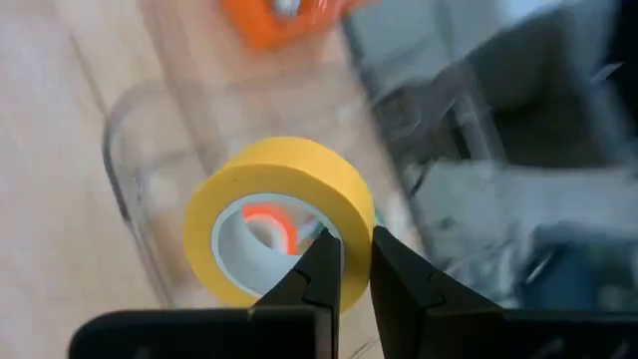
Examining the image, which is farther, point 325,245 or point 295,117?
point 295,117

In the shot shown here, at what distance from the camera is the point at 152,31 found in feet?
0.777

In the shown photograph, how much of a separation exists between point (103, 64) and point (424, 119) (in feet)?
0.857

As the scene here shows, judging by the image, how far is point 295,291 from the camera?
6.5 cm

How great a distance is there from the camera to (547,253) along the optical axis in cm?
124.7

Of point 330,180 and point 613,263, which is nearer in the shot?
point 330,180

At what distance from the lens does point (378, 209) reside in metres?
0.326

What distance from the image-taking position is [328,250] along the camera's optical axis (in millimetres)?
86

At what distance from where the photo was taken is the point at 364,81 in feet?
1.132

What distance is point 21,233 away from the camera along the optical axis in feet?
0.595

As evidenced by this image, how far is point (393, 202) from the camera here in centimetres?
33.9

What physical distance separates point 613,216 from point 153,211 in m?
2.013

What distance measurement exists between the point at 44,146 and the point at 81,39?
0.076m

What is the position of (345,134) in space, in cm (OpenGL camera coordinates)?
(2.4, 4.8, -32.0)

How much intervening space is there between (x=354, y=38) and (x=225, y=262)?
30.7 cm

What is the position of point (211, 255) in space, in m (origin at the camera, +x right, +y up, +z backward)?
(-0.037, -0.024, -0.108)
